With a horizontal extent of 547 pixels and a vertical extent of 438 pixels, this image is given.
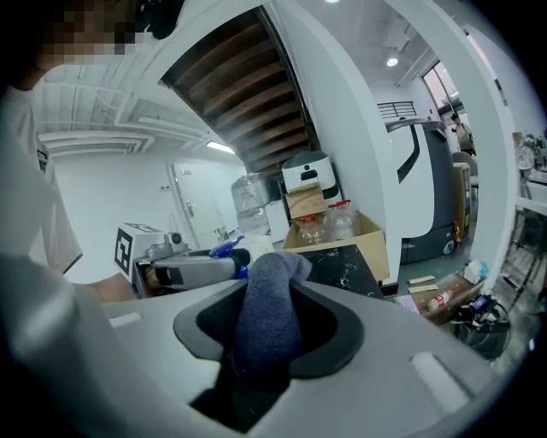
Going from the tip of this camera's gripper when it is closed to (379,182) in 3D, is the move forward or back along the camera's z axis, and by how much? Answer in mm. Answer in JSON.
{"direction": "forward", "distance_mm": 381}

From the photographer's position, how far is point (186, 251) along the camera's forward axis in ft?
0.600

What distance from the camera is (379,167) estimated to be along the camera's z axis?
1.503 ft

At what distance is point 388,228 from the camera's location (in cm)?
50.4

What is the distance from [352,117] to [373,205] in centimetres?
49.9

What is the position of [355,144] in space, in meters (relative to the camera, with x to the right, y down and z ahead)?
(0.498, -0.417, 0.621)

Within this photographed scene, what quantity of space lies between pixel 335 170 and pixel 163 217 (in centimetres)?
278.8

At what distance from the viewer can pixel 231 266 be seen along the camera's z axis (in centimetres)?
12.2

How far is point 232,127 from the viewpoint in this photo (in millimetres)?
1680

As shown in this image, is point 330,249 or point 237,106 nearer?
point 330,249

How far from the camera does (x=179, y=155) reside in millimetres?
2332

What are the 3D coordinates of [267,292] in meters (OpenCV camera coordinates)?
(-0.003, 0.051, 0.078)

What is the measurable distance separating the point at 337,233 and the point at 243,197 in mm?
1142

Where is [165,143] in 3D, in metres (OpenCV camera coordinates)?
(-2.171, -1.476, 2.003)

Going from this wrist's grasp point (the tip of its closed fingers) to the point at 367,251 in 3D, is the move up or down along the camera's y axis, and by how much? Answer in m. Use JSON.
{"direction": "down", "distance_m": 0.133}

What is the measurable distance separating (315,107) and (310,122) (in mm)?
696

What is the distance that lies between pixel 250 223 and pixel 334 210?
3.441 ft

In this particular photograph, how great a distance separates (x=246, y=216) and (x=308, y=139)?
1.590 metres

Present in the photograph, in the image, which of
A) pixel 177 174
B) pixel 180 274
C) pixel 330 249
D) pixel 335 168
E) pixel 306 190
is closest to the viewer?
pixel 180 274

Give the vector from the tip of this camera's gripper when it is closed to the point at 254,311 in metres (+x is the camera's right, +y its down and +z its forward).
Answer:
(-0.004, 0.008, -0.037)

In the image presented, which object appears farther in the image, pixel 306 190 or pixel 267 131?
pixel 267 131

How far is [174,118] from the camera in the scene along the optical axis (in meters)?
1.559

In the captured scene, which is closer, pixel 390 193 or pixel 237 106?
pixel 390 193

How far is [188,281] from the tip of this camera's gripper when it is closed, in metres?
0.079

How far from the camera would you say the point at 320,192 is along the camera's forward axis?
100.5 cm

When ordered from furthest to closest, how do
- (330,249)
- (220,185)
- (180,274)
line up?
(220,185)
(330,249)
(180,274)

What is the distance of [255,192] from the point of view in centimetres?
154.6
